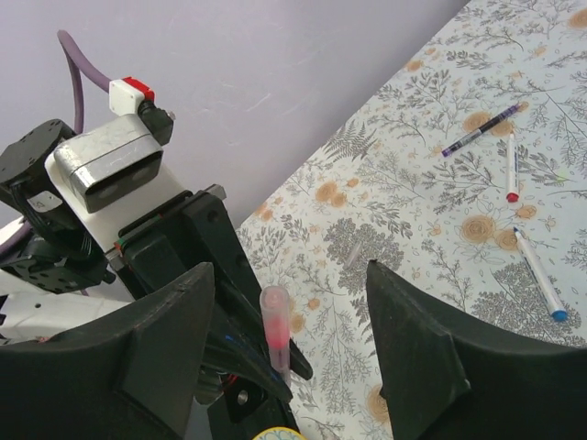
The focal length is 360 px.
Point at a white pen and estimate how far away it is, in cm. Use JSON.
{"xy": [557, 311], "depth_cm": 34.2}
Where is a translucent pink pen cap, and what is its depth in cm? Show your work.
Position in the image: (273, 300)
Edge pixels: (262, 318), (288, 317)
Size in the image = sqrt((288 - 262)^2 + (318 - 317)^2) = 26 px
Real size: about 1.2 cm
Depth = focal length * real size / size in the image = 360 * 1.2 / 26 = 16.6 cm
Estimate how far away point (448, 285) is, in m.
0.432
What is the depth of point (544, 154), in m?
0.441
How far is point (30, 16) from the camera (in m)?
0.504
